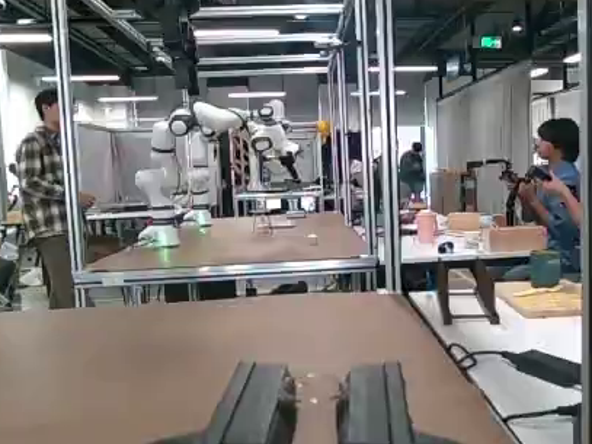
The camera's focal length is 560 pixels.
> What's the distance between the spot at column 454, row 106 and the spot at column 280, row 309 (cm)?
~525 cm
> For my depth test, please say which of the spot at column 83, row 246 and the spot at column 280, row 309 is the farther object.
The spot at column 83, row 246
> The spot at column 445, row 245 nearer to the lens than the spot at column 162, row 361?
No
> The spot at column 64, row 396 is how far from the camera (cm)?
~98 cm
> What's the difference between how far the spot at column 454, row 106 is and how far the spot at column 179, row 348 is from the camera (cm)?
~498 cm
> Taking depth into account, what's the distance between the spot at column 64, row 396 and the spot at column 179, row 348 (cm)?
~27 cm
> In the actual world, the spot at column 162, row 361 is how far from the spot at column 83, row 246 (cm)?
~146 cm
